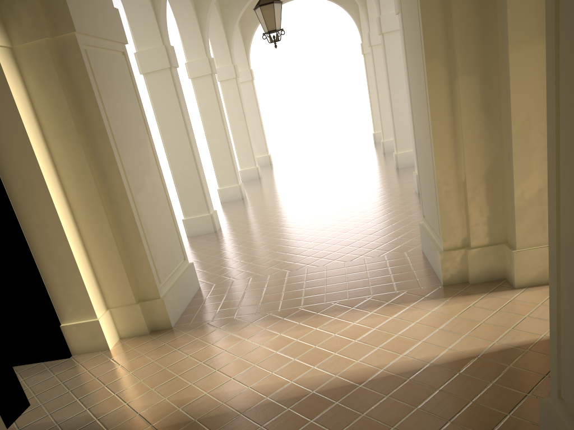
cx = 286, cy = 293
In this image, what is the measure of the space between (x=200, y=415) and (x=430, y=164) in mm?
3855

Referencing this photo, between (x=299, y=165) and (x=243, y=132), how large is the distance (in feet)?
9.19

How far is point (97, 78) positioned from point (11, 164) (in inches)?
54.2

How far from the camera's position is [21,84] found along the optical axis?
5368 millimetres

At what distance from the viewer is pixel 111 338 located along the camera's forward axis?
6.32 metres

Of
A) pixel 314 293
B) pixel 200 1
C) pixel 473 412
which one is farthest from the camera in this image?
pixel 200 1

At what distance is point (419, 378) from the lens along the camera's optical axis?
4262mm

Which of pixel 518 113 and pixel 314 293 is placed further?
pixel 314 293

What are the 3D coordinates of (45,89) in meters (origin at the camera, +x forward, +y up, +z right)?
(5.44, 2.26, -2.67)

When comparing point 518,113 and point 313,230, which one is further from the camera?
point 313,230

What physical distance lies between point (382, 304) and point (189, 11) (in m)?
11.0

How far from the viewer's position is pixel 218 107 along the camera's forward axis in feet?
46.0

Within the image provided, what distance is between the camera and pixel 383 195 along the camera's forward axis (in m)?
11.4

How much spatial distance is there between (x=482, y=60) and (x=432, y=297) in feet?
8.33

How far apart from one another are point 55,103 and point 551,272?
5.31 meters

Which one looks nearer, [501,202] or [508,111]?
[508,111]

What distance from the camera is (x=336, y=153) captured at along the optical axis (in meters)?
20.7

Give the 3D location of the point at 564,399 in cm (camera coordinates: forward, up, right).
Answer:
(278, -60, 157)

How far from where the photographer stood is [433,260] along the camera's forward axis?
645 centimetres

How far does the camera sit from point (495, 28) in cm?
487

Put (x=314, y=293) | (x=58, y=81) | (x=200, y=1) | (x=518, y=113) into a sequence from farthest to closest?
(x=200, y=1) > (x=314, y=293) > (x=58, y=81) > (x=518, y=113)

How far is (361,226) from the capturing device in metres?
9.24

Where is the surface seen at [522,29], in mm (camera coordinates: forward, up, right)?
(4594, 2472, 2206)
